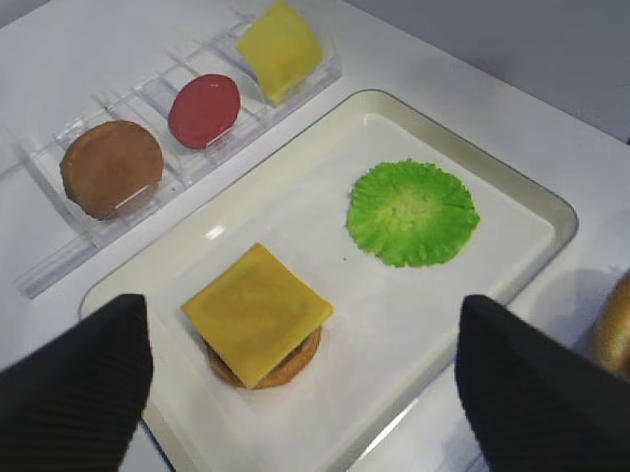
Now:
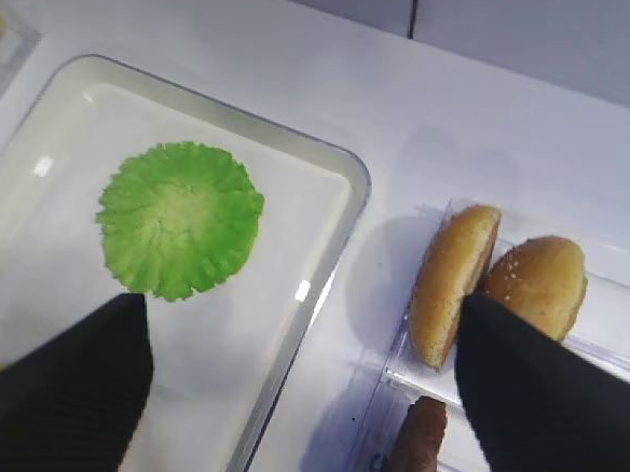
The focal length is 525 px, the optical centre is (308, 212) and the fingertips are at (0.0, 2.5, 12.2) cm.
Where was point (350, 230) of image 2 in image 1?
[548, 260]
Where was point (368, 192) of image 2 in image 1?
[573, 234]
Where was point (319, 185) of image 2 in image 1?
[527, 224]
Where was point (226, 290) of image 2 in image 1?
[431, 272]
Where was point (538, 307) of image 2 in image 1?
out of view
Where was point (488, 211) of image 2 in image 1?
out of view
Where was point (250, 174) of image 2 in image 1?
[473, 199]
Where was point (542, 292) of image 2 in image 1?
out of view
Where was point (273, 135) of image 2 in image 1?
[501, 175]
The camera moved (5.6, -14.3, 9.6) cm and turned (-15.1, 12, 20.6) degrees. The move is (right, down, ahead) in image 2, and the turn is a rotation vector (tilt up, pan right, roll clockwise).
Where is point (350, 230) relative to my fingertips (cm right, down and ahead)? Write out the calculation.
Match in image 1: (548, 260)
Lens distortion: small
Without the rotation = (548, 260) rotated by (15.1, -12, -20.6) degrees = (409, 59)
Parallax in y = 59 − 230 = -171 px
Pixels from centre = 59 − 212 = -153 px
Depth = (focal length × move down − pixels from centre × move ahead) / parallax = (525 × (-14.3) − (-153) × 9.6) / (-171) = (-7507.5 − (-1468.8)) / (-171) = -6038.7 / (-171) = 35.3 cm
Right of the camera = (x − centre x) × depth / focal length = (350 − 308) × 35.3 / 525 = 2.8 cm
Down from the camera = (y − centre y) × depth / focal length = (230 − 212) × 35.3 / 525 = 1.2 cm
From the fingertips = (right, down, depth) − fingertips = (2.8, 1.2, 35.3) − (0.0, 2.5, 12.2) = (2.8, -1.3, 23.1) cm
Between the fingers? no
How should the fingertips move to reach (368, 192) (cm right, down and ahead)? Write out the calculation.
Match in image 1: (573, 234)
Lens distortion: small
Without the rotation = (573, 234) rotated by (15.1, -12, -20.6) degrees = (424, 26)
Parallax in y = 26 − 192 = -166 px
Pixels from centre = 26 − 212 = -186 px
Depth = (focal length × move down − pixels from centre × move ahead) / parallax = (525 × (-14.3) − (-186) × 9.6) / (-166) = (-7507.5 − (-1785.6)) / (-166) = -5721.9 / (-166) = 34.5 cm
Right of the camera = (x − centre x) × depth / focal length = (368 − 308) × 34.5 / 525 = 3.9 cm
Down from the camera = (y − centre y) × depth / focal length = (192 − 212) × 34.5 / 525 = -1.3 cm
From the fingertips = (right, down, depth) − fingertips = (3.9, -1.3, 34.5) − (0.0, 2.5, 12.2) = (3.9, -3.8, 22.3) cm
Between the fingers? no
